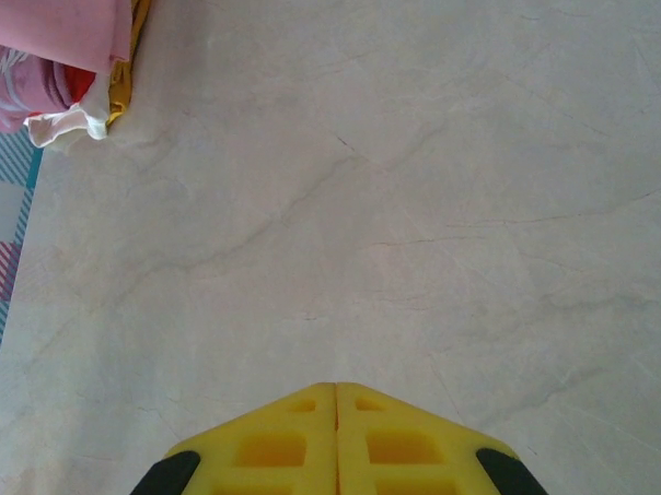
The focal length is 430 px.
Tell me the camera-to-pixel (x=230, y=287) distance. 0.315 meters.
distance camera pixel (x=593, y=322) Close to 0.180 meters.
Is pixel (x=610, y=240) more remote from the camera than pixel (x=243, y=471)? Yes.
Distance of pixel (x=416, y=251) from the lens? It's about 0.233 meters away.
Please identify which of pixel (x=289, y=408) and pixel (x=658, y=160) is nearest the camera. Pretty sure it's pixel (x=289, y=408).
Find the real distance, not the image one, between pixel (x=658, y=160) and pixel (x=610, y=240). roughly 0.038 meters
